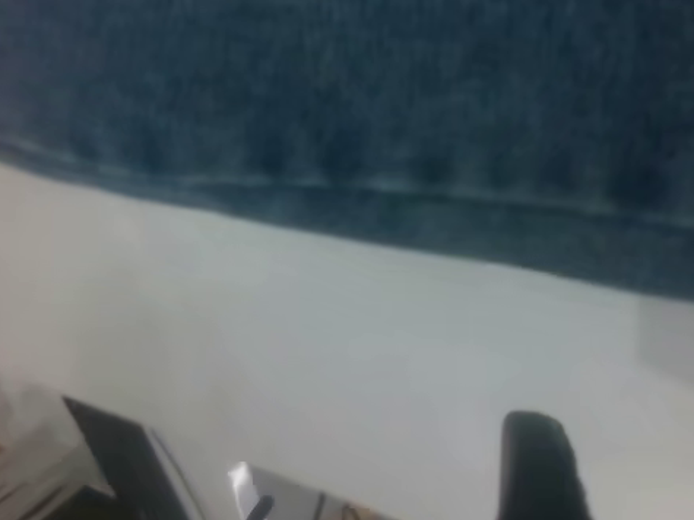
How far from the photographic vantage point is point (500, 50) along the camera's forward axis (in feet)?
0.50

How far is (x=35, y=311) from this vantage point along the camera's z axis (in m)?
0.34

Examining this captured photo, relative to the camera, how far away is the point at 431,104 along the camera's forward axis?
0.549ft

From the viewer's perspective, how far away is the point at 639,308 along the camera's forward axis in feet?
0.55

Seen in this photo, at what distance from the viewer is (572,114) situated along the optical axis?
0.494 feet

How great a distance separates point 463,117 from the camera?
164mm

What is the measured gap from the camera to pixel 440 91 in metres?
0.17

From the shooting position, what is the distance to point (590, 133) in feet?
0.49

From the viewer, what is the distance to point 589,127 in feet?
0.49
